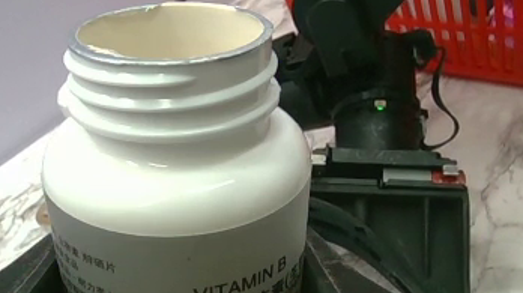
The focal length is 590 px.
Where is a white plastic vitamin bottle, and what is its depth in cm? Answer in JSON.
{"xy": [178, 167], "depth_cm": 9.2}
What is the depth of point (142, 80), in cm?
8.6
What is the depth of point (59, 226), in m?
0.101
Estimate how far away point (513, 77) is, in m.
0.533
